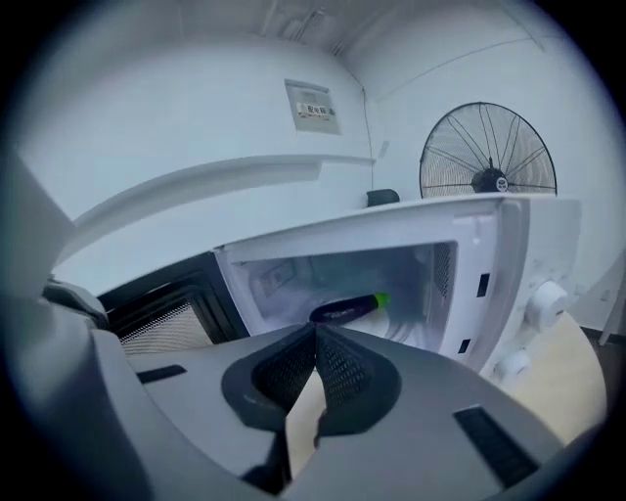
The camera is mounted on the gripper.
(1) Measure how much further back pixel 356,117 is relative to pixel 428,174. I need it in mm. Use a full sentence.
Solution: Along the optical axis, pixel 356,117 lies beyond pixel 428,174 by 577 mm.
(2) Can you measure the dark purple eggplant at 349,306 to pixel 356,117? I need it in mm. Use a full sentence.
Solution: The straight-line distance between the dark purple eggplant at 349,306 and pixel 356,117 is 1721 mm.
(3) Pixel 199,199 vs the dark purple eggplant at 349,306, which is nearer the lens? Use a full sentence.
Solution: Between pixel 199,199 and the dark purple eggplant at 349,306, the one closer to the camera is the dark purple eggplant at 349,306.
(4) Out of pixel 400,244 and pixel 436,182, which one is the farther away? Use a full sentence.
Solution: Given pixel 400,244 and pixel 436,182, the farther one from the lens is pixel 436,182.
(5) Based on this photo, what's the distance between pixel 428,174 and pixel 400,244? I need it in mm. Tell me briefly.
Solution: Straight-line distance, pixel 428,174 to pixel 400,244: 756 mm.
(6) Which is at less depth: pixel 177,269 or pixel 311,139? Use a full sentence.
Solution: Looking at pixel 177,269 and pixel 311,139, the camera sits closer to pixel 177,269.
